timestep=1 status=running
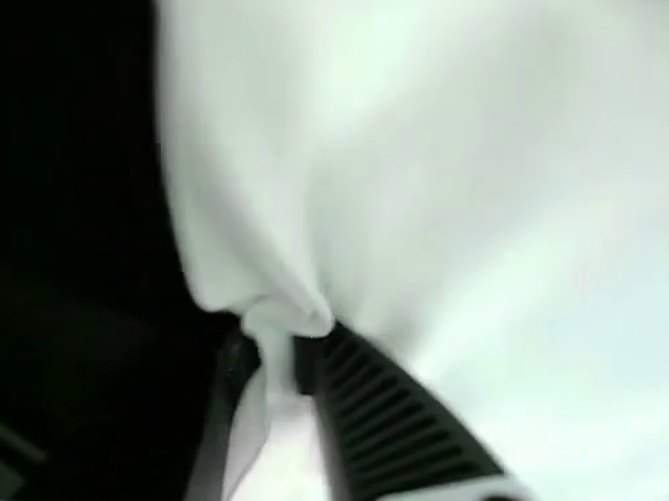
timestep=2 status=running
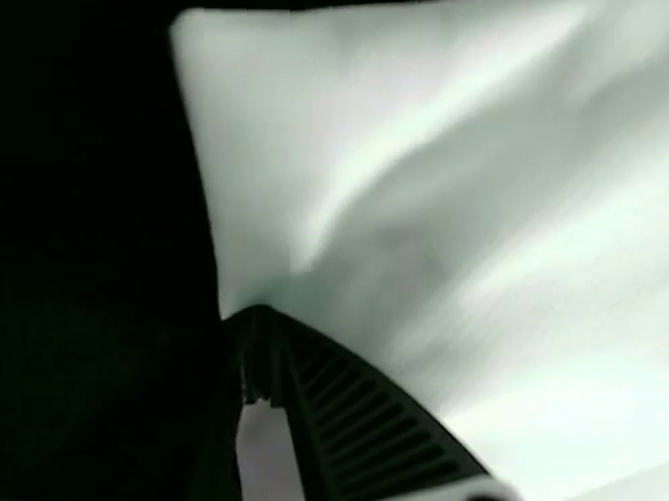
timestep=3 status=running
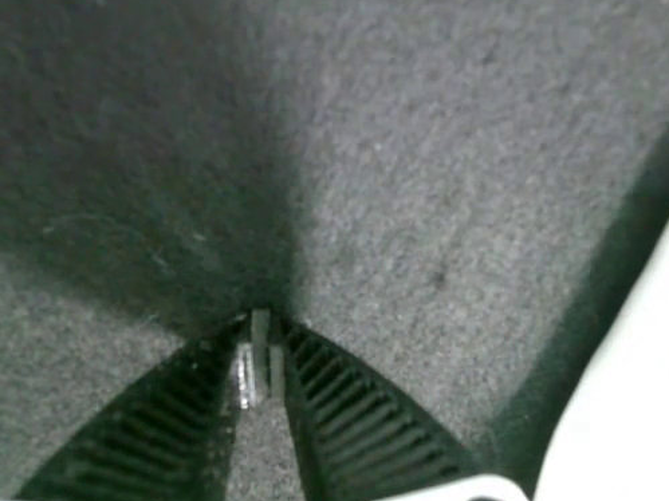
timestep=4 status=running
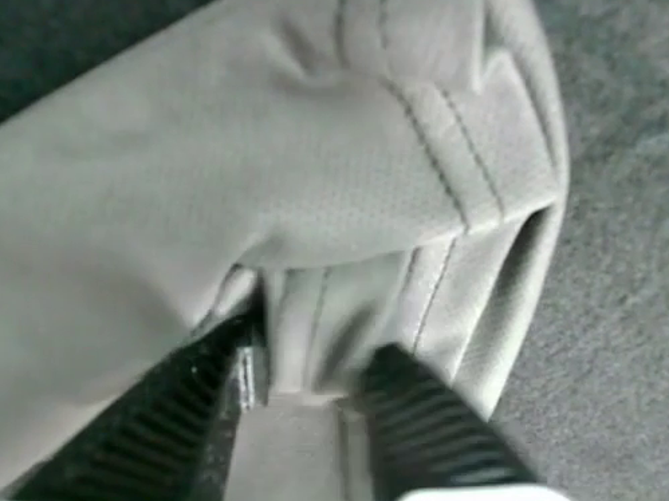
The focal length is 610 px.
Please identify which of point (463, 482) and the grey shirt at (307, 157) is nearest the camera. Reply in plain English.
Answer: Point (463, 482) is nearer the lens.
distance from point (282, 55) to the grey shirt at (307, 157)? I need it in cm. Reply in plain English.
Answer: Somewhere around 2 cm.
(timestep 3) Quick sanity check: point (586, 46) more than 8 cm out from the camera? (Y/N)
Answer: Y.
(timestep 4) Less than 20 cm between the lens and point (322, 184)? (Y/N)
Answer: Y.
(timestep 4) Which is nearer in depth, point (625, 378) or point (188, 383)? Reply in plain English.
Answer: That would be point (188, 383).
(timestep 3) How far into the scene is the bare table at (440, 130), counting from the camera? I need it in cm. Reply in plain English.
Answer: I'd say 13 cm.
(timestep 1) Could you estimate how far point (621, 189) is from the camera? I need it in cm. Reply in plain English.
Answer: The depth is 15 cm.
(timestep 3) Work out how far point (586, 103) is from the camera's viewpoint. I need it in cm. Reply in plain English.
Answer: 13 cm, roughly.
